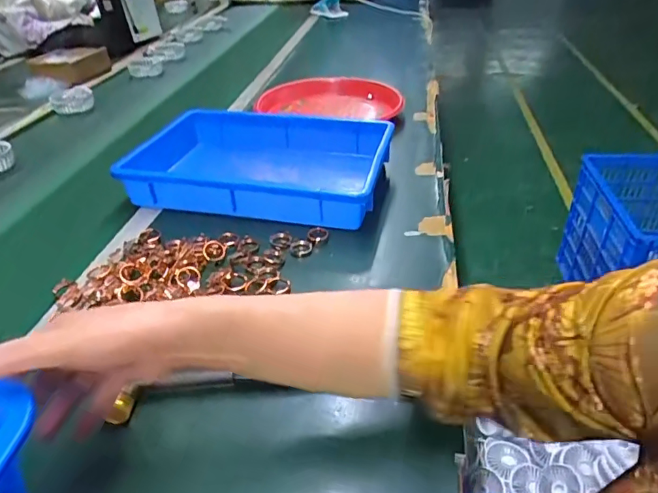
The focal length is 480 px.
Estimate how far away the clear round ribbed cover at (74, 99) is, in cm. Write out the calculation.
Edge pixels: (51, 108), (93, 94)
Physical size: about 9.4 cm
Size in pixels = sqrt((93 - 51)^2 + (108 - 94)^2) = 44 px
Distance = focal length * physical size / size in pixels = 480 * 9.4 / 44 = 102.5 cm
